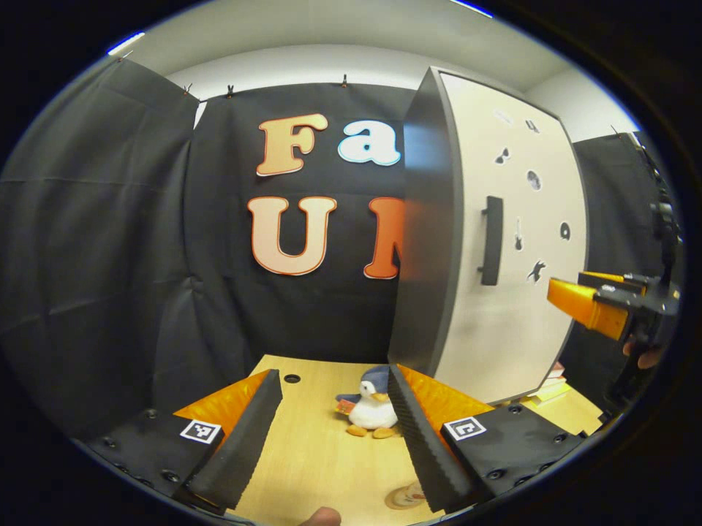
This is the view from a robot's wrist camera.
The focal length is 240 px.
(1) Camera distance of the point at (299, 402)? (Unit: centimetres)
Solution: 57.7 cm
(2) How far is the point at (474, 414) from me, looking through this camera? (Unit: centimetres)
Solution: 7.4 cm
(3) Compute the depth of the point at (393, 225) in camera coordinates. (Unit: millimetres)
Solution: 811 mm
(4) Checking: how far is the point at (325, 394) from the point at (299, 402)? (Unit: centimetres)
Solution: 9.2 cm
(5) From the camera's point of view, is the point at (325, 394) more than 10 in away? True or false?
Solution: true
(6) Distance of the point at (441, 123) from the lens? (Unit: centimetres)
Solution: 34.3 cm
